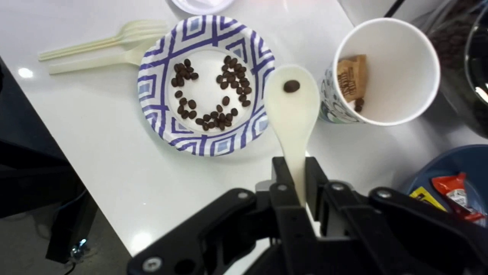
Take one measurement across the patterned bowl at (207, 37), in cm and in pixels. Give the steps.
True size ≈ 14.8 cm
Edge pixels: (196, 154), (212, 15)
Size in pixels = √((212 − 196)² + (154 − 15)²) = 140 px
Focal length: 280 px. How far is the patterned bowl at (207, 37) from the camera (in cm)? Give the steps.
Depth = focal length × true size / size in pixels = 280 × 14.8 / 140 = 29.6 cm
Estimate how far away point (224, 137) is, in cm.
30.9
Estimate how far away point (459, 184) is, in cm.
32.8
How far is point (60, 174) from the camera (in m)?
0.812
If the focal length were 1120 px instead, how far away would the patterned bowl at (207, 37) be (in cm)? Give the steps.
Depth = focal length × true size / size in pixels = 1120 × 14.8 / 140 = 118.4 cm
